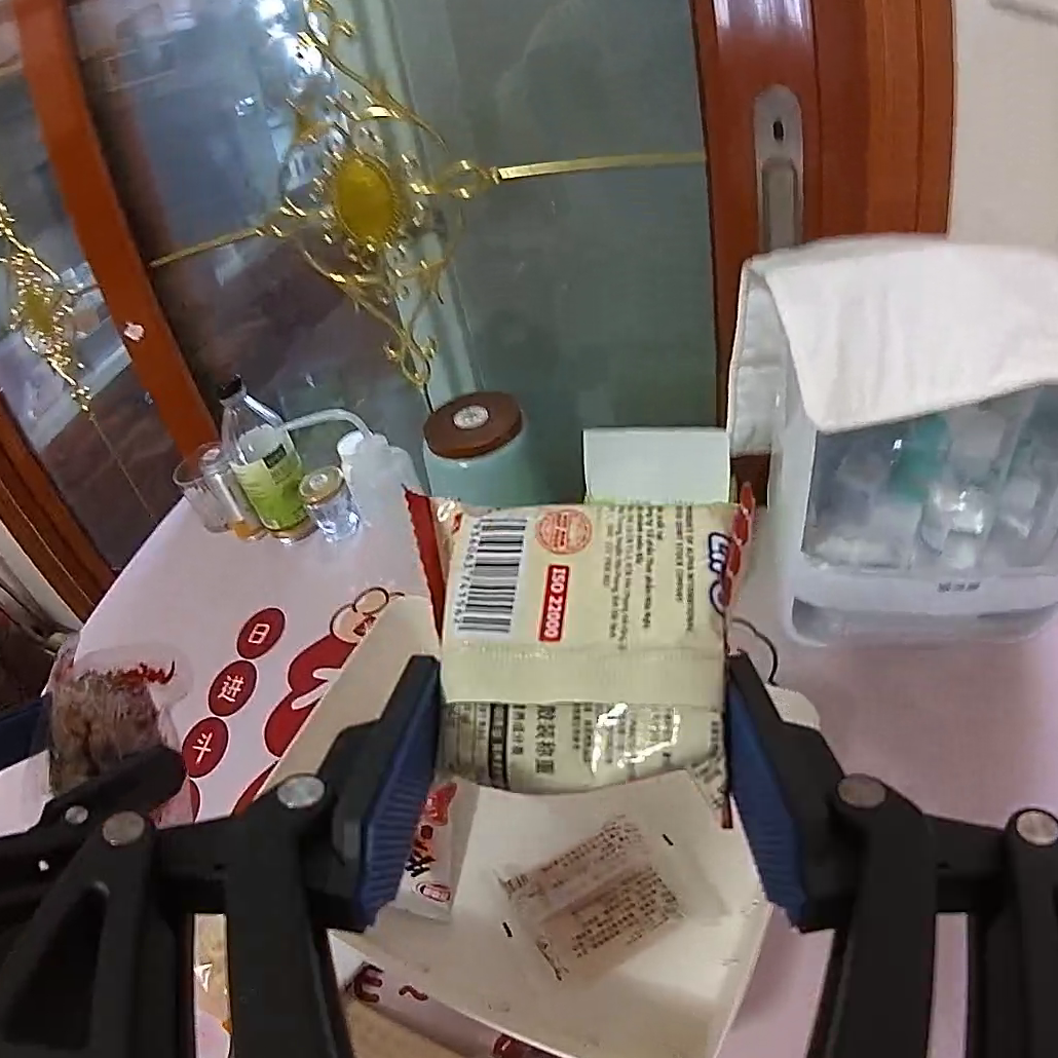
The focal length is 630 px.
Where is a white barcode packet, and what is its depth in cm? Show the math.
Pixel: (584, 626)
Opposite edges: (442, 646), (723, 656)
Span in the image = √((723 - 442)² + (656 - 646)²) = 281 px
Real span ≈ 4.8 cm
Distance = focal length · real span / span in the image = 630 · 4.8 / 281 = 10.8 cm
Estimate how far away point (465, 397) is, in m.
0.540
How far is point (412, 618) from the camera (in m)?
0.447
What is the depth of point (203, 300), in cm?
55.7
